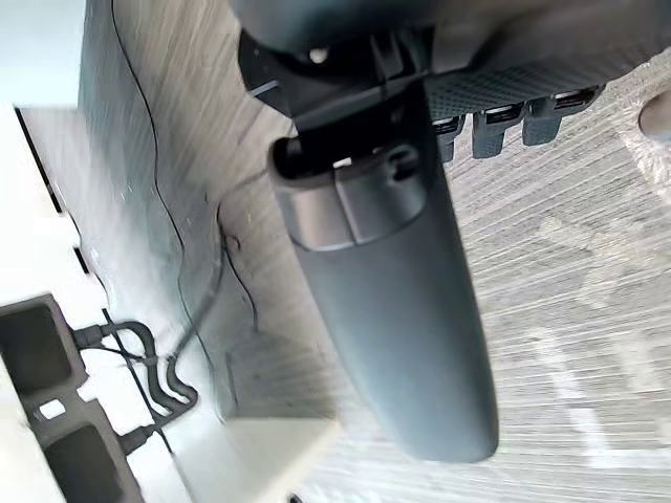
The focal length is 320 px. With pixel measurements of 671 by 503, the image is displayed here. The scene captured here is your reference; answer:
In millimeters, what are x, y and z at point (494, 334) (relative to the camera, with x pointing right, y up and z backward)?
(292, -152, -610)

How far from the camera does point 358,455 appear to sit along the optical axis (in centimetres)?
87.0

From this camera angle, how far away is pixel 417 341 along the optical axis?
0.06 metres

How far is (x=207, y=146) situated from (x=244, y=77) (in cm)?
95.8

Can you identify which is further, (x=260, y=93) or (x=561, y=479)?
(x=561, y=479)

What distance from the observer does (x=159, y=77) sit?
0.94 metres

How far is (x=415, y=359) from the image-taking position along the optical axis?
0.206ft

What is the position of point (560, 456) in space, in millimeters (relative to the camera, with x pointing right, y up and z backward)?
(414, -382, -599)

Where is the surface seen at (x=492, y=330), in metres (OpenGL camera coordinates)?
(0.288, -0.144, -0.610)

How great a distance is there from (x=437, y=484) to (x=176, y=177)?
3.696 ft

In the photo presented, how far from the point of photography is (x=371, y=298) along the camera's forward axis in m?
0.06

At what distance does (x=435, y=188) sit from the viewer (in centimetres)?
5.4

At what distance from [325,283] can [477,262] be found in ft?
1.94

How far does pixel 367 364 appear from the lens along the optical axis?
66 mm

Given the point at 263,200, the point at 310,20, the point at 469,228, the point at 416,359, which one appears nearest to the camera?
the point at 310,20

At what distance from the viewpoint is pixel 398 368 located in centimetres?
6.4

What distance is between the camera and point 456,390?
66mm

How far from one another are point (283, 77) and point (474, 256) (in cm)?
60.1

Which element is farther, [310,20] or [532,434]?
[532,434]

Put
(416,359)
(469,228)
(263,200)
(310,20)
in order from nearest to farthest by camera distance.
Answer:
(310,20) < (416,359) < (469,228) < (263,200)

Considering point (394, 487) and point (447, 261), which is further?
point (394, 487)

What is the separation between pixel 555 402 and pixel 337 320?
27.58 inches

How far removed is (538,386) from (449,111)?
681 millimetres
